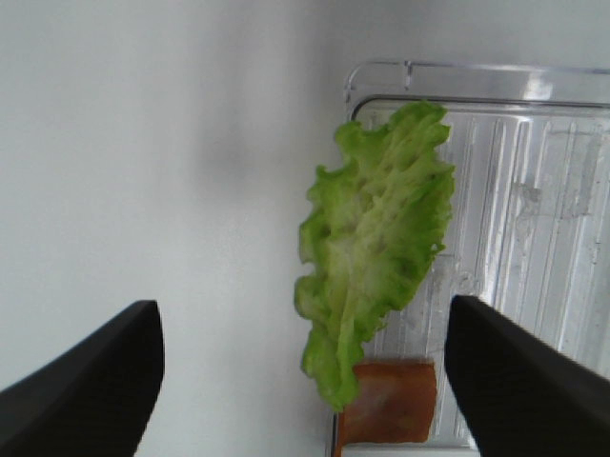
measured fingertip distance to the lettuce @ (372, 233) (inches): 3
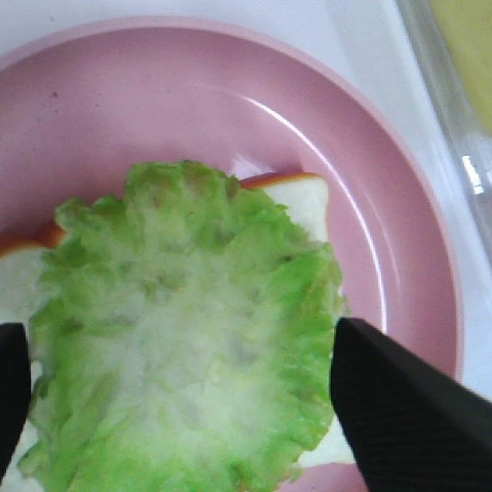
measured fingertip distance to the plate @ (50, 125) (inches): 3
